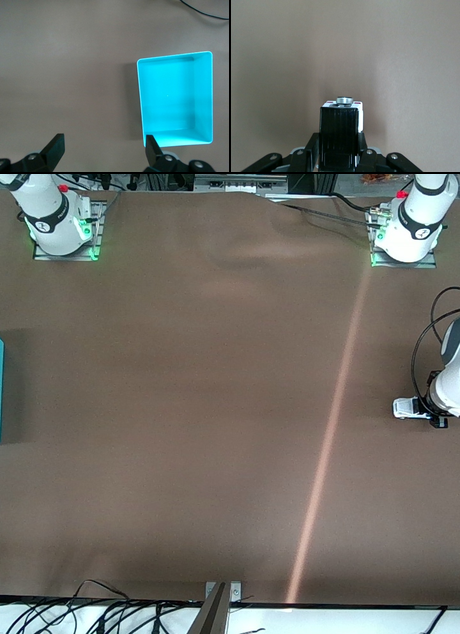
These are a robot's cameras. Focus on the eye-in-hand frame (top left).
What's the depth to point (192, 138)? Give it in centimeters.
Around 52.4 cm.

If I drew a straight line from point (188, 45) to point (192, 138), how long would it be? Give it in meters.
The distance is about 0.357 m.

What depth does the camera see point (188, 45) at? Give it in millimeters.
Close to 534 mm.

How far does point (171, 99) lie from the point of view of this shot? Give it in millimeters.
About 572 mm from the camera.

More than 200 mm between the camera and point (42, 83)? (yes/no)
Yes

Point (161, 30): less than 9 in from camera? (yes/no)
No

